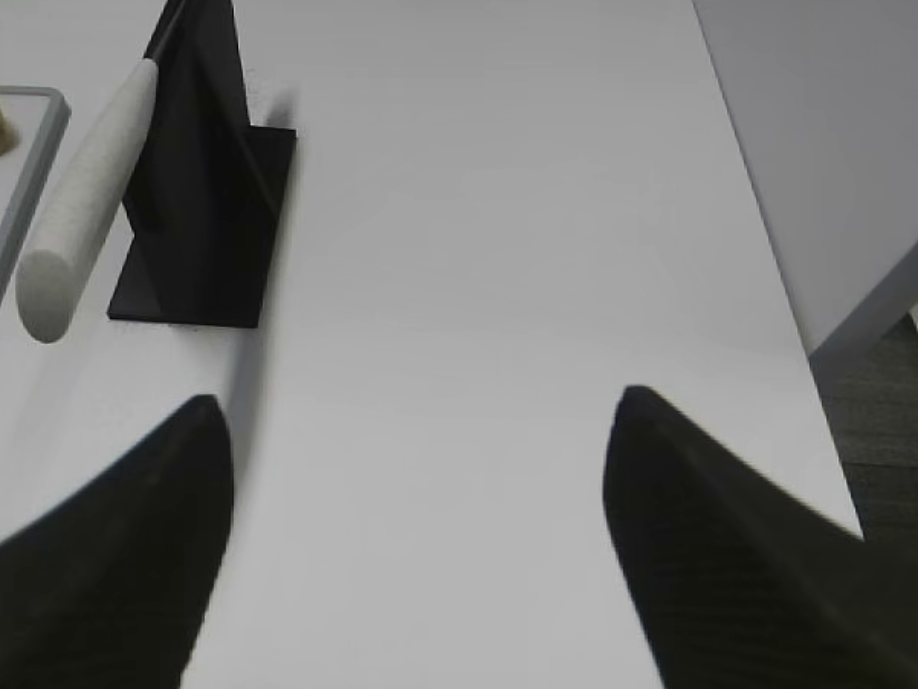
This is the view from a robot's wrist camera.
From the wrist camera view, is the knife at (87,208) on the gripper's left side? yep
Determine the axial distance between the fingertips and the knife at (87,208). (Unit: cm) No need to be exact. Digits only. 15
